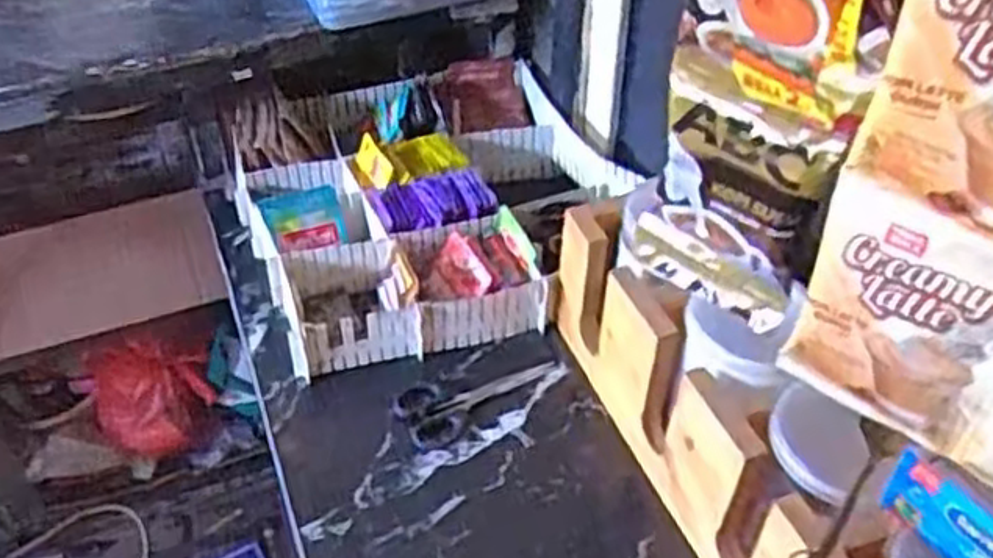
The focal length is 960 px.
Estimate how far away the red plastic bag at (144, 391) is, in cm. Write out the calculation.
Opposite edges: (150, 335), (151, 463)
True span across the view ≈ 19.9 cm
Apparent span = √((151 − 150)² + (463 − 335)²) = 128 px
Depth = focal length × true span ÷ apparent span = 960 × 19.9 ÷ 128 = 149.2 cm
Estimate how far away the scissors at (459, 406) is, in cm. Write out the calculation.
Opposite edges: (396, 400), (562, 368)
True span across the view ≈ 15.1 cm
Apparent span = √((562 − 396)² + (400 − 368)²) = 169 px
Depth = focal length × true span ÷ apparent span = 960 × 15.1 ÷ 169 = 85.8 cm
